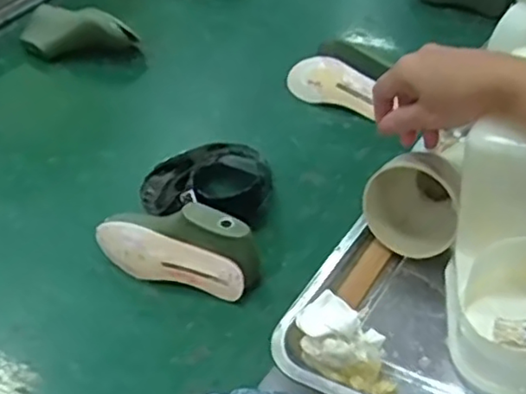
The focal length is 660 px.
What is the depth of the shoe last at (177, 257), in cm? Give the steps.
Opposite edges: (96, 227), (260, 267)
True span ≈ 17.2 cm
Span in pixels = √((260 − 96)² + (267 − 227)²) = 169 px
Depth = focal length × true span / span in pixels = 660 × 17.2 / 169 = 67.2 cm
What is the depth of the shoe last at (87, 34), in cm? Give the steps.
Opposite edges: (19, 37), (139, 37)
True span ≈ 18.6 cm
Span in pixels = 139 − 19 = 120 px
Depth = focal length × true span / span in pixels = 660 × 18.6 / 120 = 102.3 cm
